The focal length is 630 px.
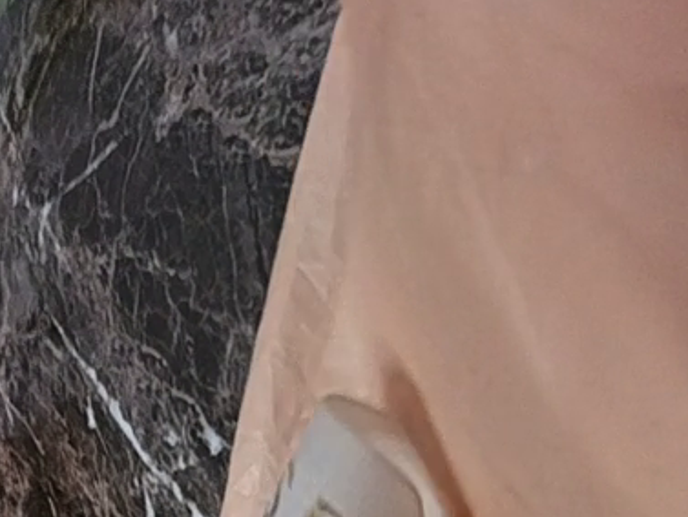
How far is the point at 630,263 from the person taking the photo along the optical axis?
89 millimetres

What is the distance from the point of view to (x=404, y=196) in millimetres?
121

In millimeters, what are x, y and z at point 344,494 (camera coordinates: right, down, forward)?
(0, 30, 77)

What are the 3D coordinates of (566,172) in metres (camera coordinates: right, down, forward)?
(0.036, -0.014, 0.098)

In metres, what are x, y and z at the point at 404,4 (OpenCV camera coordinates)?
(0.012, -0.054, 0.126)

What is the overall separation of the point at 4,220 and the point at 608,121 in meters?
0.276

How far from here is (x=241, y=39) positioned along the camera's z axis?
163 mm

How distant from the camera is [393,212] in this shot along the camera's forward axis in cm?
12.3

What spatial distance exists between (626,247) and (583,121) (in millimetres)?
22

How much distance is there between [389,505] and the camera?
0.260 ft

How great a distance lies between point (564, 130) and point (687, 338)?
40 millimetres

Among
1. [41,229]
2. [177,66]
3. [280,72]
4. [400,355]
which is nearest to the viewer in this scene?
[400,355]

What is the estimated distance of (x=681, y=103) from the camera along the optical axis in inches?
3.37

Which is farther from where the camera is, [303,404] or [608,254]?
[303,404]

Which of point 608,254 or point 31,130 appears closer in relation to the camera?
point 608,254

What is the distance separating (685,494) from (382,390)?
0.061m

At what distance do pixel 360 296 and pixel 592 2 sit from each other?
72mm

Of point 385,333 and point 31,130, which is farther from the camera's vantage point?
point 31,130

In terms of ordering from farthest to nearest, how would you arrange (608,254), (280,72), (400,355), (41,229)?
(41,229), (280,72), (400,355), (608,254)

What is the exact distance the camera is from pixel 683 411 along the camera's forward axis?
0.267ft

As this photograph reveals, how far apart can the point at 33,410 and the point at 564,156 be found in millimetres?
235

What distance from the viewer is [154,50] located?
19.3 centimetres

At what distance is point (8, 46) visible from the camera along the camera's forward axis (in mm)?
304
